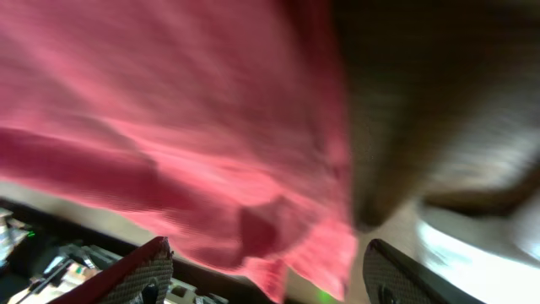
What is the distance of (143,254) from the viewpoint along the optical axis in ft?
0.252

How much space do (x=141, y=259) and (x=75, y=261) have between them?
0.533 m

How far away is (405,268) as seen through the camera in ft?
0.230

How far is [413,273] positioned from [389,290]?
14mm

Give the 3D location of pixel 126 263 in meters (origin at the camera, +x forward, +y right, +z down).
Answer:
(0.072, -0.037, 0.030)

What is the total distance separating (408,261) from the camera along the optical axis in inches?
2.89

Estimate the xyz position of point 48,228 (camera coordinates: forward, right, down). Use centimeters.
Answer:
(43.5, -35.1, 12.4)

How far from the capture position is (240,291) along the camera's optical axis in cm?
31.2

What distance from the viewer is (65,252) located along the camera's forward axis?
46.4 cm

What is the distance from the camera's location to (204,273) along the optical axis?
0.311 metres

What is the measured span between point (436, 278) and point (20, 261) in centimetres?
61.1

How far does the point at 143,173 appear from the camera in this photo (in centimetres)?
10.4

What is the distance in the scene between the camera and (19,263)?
17.70 inches

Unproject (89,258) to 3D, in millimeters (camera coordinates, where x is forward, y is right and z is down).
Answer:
(433, -285, 172)

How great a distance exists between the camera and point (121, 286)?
6.4 centimetres
